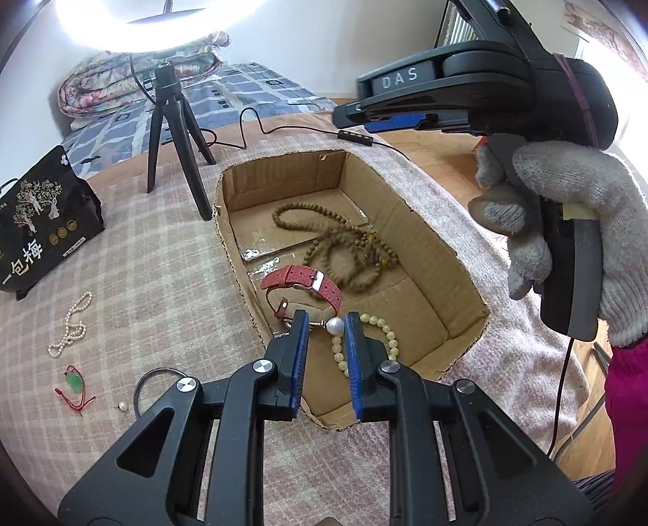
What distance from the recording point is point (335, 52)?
132.2cm

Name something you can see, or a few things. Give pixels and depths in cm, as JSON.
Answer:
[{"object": "cardboard box", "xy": [466, 283], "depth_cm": 19.9}]

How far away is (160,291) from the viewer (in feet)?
0.715

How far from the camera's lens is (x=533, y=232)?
92mm

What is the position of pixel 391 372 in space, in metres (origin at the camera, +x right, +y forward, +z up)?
(0.022, 0.076, -0.040)

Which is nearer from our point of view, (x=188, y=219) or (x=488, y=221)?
(x=488, y=221)

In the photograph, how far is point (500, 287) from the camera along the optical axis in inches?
10.80

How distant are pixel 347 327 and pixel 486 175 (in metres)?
0.106

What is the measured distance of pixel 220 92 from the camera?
0.679 m

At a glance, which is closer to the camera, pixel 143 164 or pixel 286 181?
pixel 286 181

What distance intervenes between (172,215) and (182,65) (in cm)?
87.6

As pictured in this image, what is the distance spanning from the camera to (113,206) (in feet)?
0.918

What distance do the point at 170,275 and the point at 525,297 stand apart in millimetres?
454

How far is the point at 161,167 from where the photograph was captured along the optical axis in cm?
34.5

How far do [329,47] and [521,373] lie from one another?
1910mm

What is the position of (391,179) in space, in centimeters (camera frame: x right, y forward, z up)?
(10.8, 38.0, 12.3)

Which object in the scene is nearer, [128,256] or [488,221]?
[488,221]

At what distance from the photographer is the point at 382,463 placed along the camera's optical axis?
147 mm
